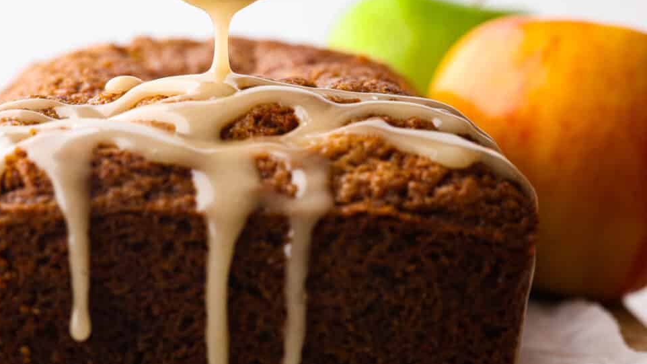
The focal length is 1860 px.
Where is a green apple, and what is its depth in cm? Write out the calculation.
Pixel: (405, 31)
Endpoints: (330, 33), (514, 11)
Size in pixels = √((514 − 330)² + (33 − 11)²) = 185 px
Actual size ≈ 5.7 cm
Depth = focal length × actual size ÷ size in pixels = 1860 × 5.7 ÷ 185 = 57.3 cm
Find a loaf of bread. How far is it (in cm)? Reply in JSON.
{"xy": [146, 290], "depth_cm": 33.6}
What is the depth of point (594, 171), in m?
0.451
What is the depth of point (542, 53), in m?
0.461
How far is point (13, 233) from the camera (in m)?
0.331
